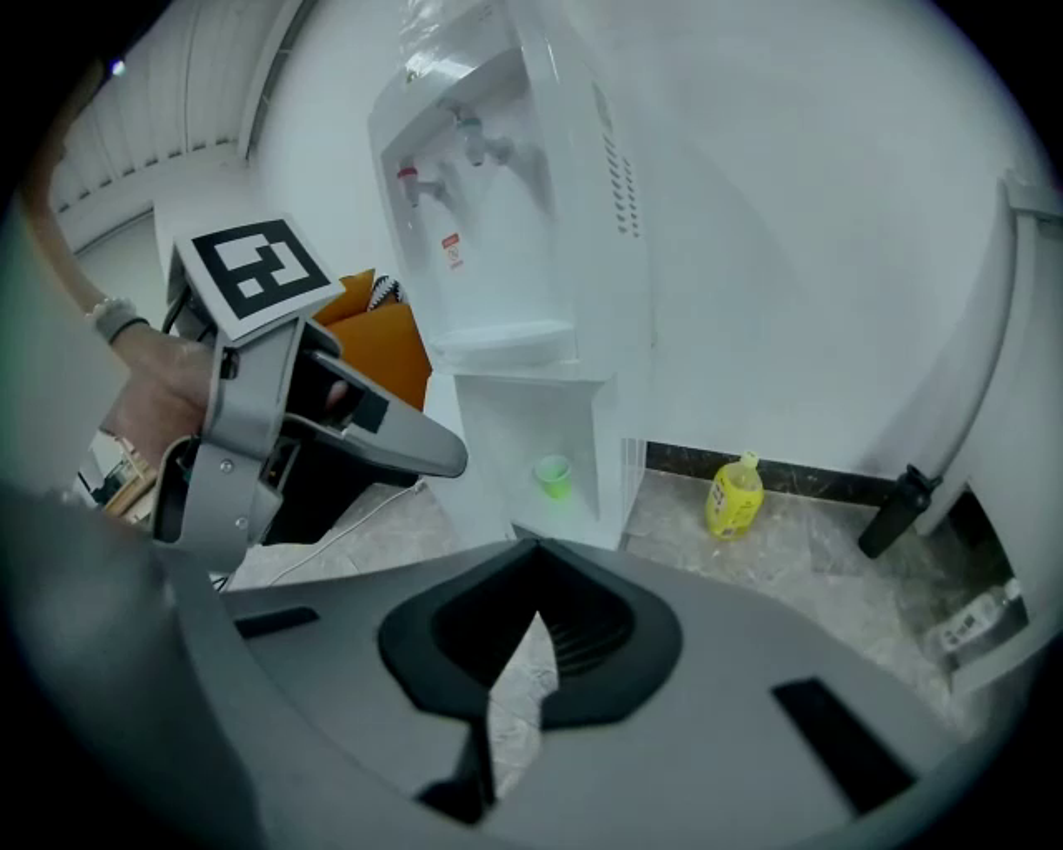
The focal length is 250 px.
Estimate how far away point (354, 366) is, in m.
0.66
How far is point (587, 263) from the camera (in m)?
0.20
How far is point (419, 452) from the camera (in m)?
0.12
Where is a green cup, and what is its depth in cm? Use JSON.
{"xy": [552, 470], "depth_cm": 51.2}
